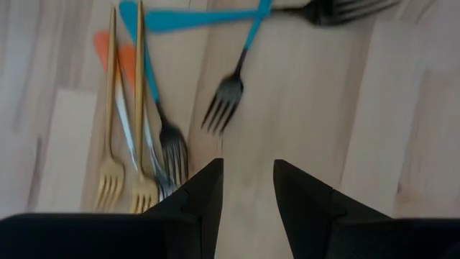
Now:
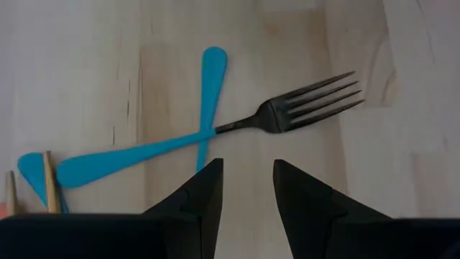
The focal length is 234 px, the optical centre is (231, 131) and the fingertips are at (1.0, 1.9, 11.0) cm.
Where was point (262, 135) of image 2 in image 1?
[305, 27]
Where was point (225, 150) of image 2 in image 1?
[271, 37]
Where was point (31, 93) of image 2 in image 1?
out of view
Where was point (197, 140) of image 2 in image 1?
[253, 16]
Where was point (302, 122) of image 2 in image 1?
[341, 22]
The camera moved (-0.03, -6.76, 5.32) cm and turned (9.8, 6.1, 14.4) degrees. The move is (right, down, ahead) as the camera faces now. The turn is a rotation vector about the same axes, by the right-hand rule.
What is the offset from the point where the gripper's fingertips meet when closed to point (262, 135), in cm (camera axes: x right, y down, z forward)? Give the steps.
Match in image 1: (305, 27)
Lens distortion: small
Corrected for the turn = (305, 27) rotated by (-9.8, -6.1, -14.4) degrees = (254, 63)
Shift in y = 63 - 135 = -72 px
Pixels from centre = 63 - 131 = -68 px
Depth = (focal length * move down - pixels from centre * move ahead) / shift = (234 * (-6.76) - (-68) * 5.32) / (-72) = (-1581.84 - (-361.76)) / (-72) = -1220.08 / (-72) = 16.9 cm
Right of the camera = (x - centre x) * depth / focal length = (262 - 231) * 16.9 / 234 = 2.2 cm
Down from the camera = (y - centre y) * depth / focal length = (135 - 131) * 16.9 / 234 = 0.3 cm
Offset = (right, down, depth) - fingertips = (2.2, 0.3, 16.9) - (1.0, 1.9, 11.0) = (1.2, -1.6, 5.9) cm
Between the fingers? no
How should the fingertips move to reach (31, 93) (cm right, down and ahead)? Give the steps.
Match in image 1: out of view, so can't triangulate
Estimated depth ≈ 16.4 cm
Right of the camera ≈ -14.3 cm
Down from the camera ≈ -2.7 cm
Offset = (right, down, depth) - fingertips = (-14.3, -2.7, 16.4) - (1.0, 1.9, 11.0) = (-15.3, -4.6, 5.4) cm
Between the fingers? no
